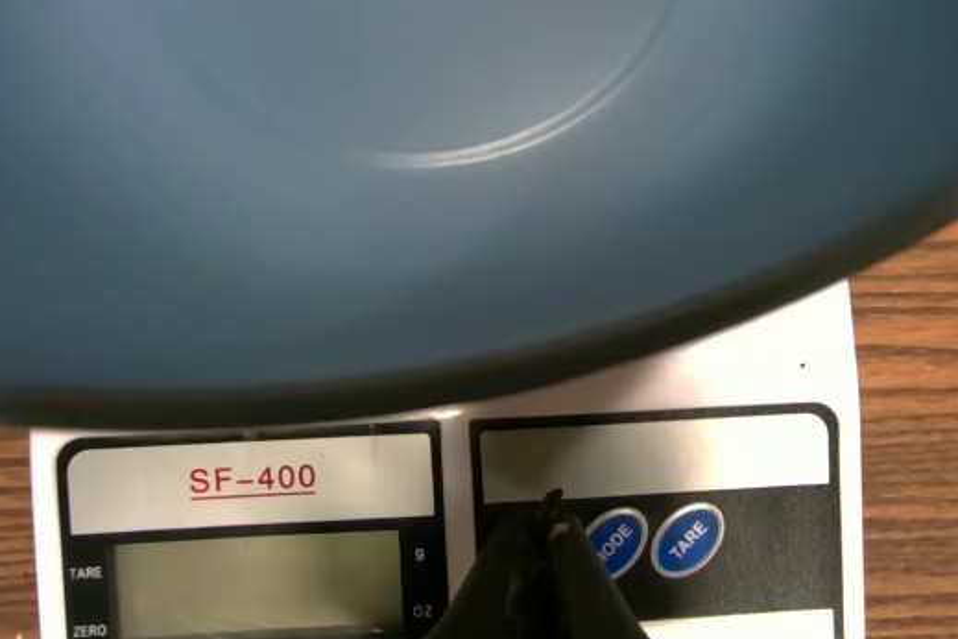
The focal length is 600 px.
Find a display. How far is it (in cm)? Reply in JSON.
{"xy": [237, 591], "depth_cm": 10.6}
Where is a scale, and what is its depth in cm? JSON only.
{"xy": [257, 542], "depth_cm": 10.7}
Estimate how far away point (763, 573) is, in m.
0.111
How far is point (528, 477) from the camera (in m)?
0.109
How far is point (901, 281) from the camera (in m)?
0.136
